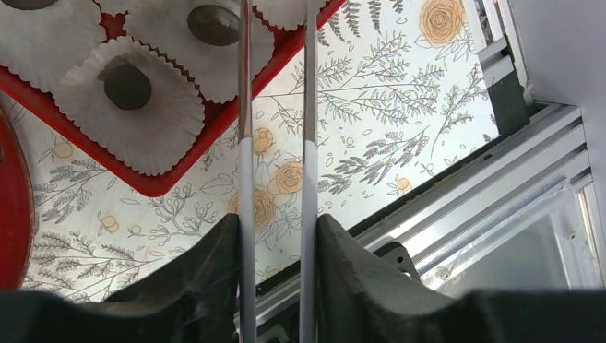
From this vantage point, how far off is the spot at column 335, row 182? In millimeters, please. 338 millimeters
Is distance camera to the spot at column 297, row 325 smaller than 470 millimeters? Yep
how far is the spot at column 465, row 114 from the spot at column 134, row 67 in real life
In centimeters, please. 27.5 centimeters
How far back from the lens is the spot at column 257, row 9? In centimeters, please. 25.8 centimeters
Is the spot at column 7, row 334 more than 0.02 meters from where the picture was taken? Yep
